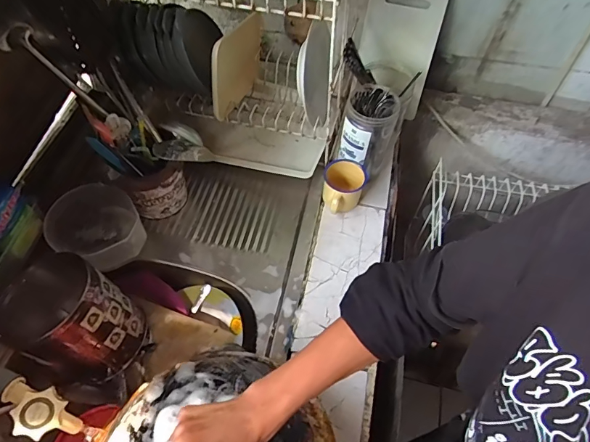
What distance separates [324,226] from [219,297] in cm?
22.5

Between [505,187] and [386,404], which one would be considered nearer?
[386,404]

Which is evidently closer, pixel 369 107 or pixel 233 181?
pixel 369 107

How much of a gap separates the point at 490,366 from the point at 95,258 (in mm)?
579

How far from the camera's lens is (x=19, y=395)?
0.48 metres

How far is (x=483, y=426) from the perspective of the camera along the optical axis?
0.33 metres

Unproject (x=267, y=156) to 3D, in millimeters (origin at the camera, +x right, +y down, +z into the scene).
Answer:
(-57, -133, 844)

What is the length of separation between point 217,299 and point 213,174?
26.0 centimetres

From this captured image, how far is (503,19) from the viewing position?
0.84 m

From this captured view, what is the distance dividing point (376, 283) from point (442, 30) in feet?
2.20

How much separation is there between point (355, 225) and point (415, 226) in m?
0.35

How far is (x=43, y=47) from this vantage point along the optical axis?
0.69 metres

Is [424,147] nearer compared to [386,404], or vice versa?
[386,404]

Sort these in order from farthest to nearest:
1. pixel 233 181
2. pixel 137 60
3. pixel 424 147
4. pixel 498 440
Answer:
pixel 424 147
pixel 233 181
pixel 137 60
pixel 498 440

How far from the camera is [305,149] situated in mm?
842

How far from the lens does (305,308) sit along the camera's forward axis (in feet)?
2.17

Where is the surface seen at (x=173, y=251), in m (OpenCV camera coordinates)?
(-0.218, 0.055, 0.735)

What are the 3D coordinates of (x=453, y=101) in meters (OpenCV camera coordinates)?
(0.367, -0.276, 0.952)

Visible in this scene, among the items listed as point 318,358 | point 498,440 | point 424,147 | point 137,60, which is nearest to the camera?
point 498,440

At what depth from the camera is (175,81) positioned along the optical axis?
762mm

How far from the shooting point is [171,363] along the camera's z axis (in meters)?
0.66

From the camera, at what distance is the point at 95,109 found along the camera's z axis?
2.158ft

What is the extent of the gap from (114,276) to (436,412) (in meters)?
1.04
